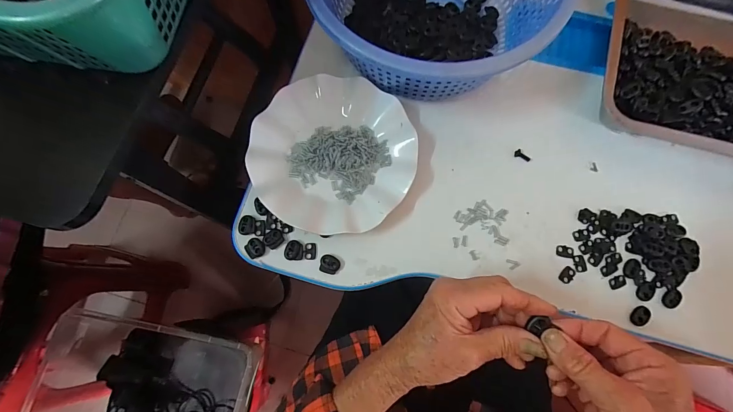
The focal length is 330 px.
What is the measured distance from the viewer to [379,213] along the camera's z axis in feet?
1.145

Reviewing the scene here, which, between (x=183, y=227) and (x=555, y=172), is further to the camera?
(x=183, y=227)

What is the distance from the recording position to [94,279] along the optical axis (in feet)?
2.147

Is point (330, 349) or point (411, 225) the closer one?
point (411, 225)

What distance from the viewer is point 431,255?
0.355 m

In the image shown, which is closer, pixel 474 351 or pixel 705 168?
pixel 474 351

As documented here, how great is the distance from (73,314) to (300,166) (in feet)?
3.042

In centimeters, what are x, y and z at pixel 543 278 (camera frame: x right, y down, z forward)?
(18.6, 7.7, 35.2)

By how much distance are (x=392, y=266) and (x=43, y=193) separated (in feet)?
1.401

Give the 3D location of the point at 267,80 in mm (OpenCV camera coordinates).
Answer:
(-173, -218, 581)

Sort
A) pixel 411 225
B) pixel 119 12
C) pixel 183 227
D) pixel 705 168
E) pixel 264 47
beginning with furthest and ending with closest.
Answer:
pixel 183 227 → pixel 264 47 → pixel 705 168 → pixel 411 225 → pixel 119 12

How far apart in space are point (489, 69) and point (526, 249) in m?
0.190

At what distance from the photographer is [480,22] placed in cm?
42.3

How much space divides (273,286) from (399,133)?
2.360ft

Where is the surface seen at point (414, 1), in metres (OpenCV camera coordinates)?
(0.062, -0.264, 0.430)

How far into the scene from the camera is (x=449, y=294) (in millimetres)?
259

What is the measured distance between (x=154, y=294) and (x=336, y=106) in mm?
776

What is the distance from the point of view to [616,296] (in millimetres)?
348

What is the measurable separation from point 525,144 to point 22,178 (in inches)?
22.44

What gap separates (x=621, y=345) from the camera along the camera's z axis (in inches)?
9.55

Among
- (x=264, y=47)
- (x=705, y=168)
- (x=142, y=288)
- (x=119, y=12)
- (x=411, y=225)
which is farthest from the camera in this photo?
(x=142, y=288)

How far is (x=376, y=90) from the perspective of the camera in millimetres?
388

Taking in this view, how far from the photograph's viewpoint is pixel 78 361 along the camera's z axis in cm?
93.7
